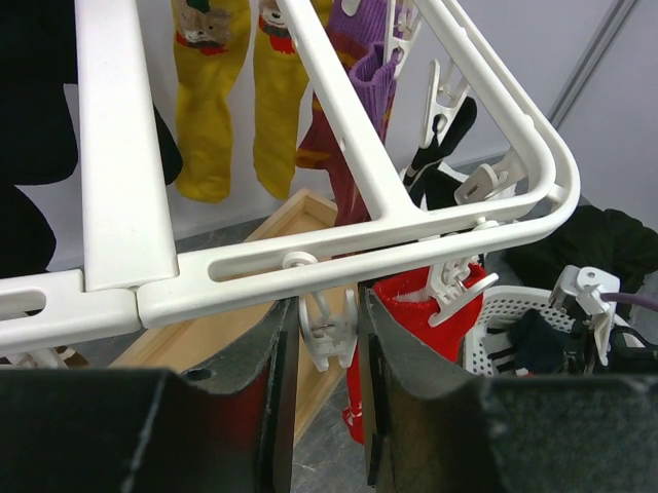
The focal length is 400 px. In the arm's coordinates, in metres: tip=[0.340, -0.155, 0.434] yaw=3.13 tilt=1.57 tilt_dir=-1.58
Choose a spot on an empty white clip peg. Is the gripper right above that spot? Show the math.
Empty white clip peg: pixel (327, 327)
Going straight down, the gripper lands at: (330, 298)
Error right in the picture ≈ 0.000 m
Error up in the picture ≈ -0.009 m
Picture right, in the arm's axes = (cos(yaw), sin(yaw)) = (cos(3.13), sin(3.13)) = (-1.000, 0.012)
Picture up, in the arm's axes = (-sin(yaw), cos(yaw)) = (-0.012, -1.000)
Move = error right · picture right + error up · picture up = 0.000 · (-1.000, 0.012) + (-0.009) · (-0.012, -1.000) = (0.000, 0.009) m
Goal = tip + move = (0.340, -0.155) + (0.000, 0.009) = (0.340, -0.146) m
Distance to move = √(0.000² + 0.009²) = 0.009 m
Lined up (within 0.02 m)? 0.009 < 0.02, so yes
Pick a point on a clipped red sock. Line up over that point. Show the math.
Clipped red sock: pixel (411, 319)
Going straight down, the gripper lands at: (330, 298)
Error right in the picture ≈ 0.044 m
Error up in the picture ≈ 0.021 m (measured in the arm's xy plane; from this camera angle, the point appears below the landing spot)
Picture right, in the arm's axes = (cos(yaw), sin(yaw)) = (cos(3.13), sin(3.13)) = (-1.000, 0.012)
Picture up, in the arm's axes = (-sin(yaw), cos(yaw)) = (-0.012, -1.000)
Move = error right · picture right + error up · picture up = 0.044 · (-1.000, 0.012) + 0.021 · (-0.012, -1.000) = (-0.044, -0.020) m
Goal = tip + move = (0.340, -0.155) + (-0.044, -0.020) = (0.296, -0.175) m
Distance to move = √((-0.044)² + (-0.020)²) = 0.048 m
Lined up before moving (within 0.02 m)? 0.048 ≥ 0.02, so no
